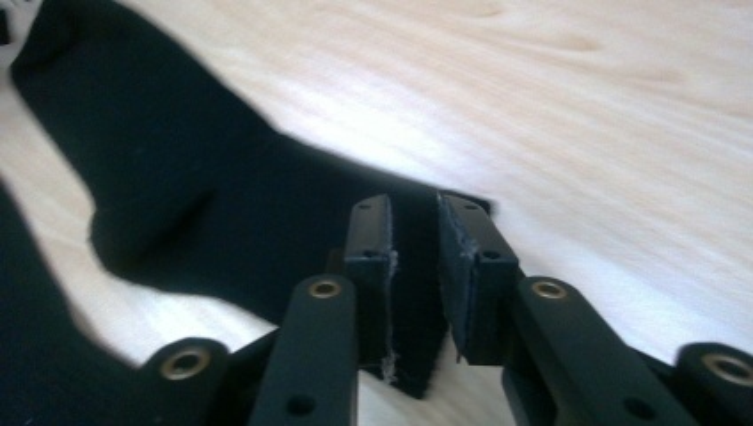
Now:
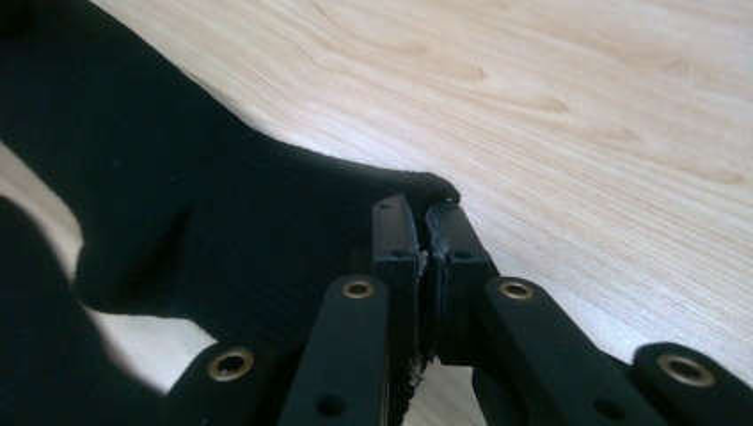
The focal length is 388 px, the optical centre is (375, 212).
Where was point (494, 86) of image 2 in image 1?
[511, 23]
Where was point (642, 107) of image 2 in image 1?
[686, 44]
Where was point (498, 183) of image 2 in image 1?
[512, 132]
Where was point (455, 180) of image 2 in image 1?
[462, 127]
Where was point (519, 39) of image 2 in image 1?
out of view
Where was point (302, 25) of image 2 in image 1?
out of view
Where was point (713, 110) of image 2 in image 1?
out of view
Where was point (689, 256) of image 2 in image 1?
[741, 215]
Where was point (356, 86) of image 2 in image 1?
[352, 25]
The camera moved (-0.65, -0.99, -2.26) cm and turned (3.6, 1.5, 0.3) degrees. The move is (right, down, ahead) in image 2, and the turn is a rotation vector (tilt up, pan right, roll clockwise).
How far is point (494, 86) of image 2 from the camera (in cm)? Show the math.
In image 1: (511, 23)
Lens distortion: small
Corrected for the turn = (511, 23) rotated by (-3.6, -1.5, -0.3) degrees = (495, 53)
Parallax in y = 53 - 86 = -33 px
Pixels from centre = 53 - 212 = -159 px
Depth = (focal length · move down - pixels from centre · move ahead) / parallax = (388 · (-0.99) - (-159) · (-2.26)) / (-33) = (-384.12 - 359.34) / (-33) = -743.46 / (-33) = 22.5 cm
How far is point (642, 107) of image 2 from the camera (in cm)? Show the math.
In image 1: (686, 44)
Lens distortion: small
Corrected for the turn = (686, 44) rotated by (-3.6, -1.5, -0.3) degrees = (662, 74)
Parallax in y = 74 - 107 = -33 px
Pixels from centre = 74 - 212 = -138 px
Depth = (focal length · move down - pixels from centre · move ahead) / parallax = (388 · (-0.99) - (-138) · (-2.26)) / (-33) = (-384.12 - 311.88) / (-33) = -696 / (-33) = 21.1 cm
